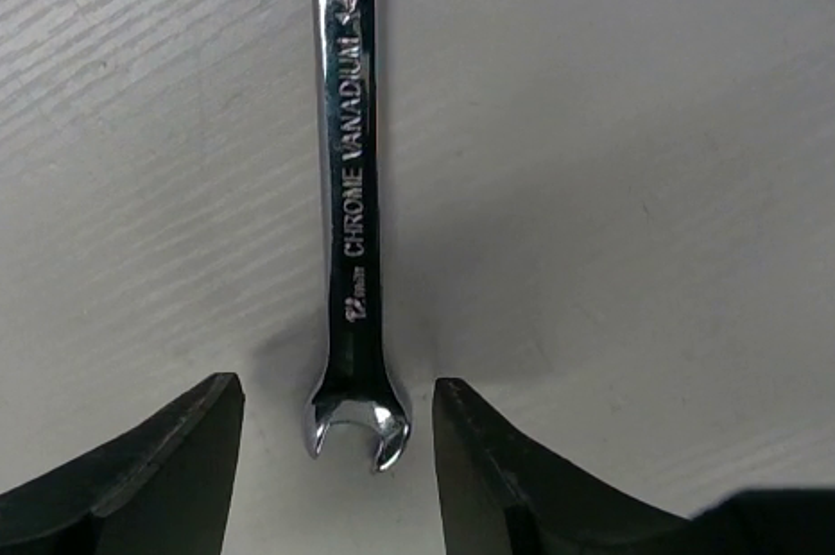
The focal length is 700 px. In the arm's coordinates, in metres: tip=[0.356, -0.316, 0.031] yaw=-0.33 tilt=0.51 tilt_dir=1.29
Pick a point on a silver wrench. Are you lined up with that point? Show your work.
Silver wrench: at (353, 176)
Where the gripper would land: (335, 384)
Gap right in the image ≈ 0.003 m
Gap up in the image ≈ 0.046 m
Image right, in the arm's axes = (cos(yaw), sin(yaw)) = (cos(-0.33), sin(-0.33)) = (0.946, -0.324)
Image up, in the arm's axes = (-sin(yaw), cos(yaw)) = (0.324, 0.946)
Move = gap right * image right + gap up * image up = 0.003 * (0.946, -0.324) + 0.046 * (0.324, 0.946) = (0.018, 0.043) m
Goal = tip + move = (0.356, -0.316) + (0.018, 0.043) = (0.374, -0.273) m
Length of the move = sqrt(0.018^2 + 0.043^2) = 0.047 m
Lined up (within 0.02 m)? 0.047 >= 0.02, so no
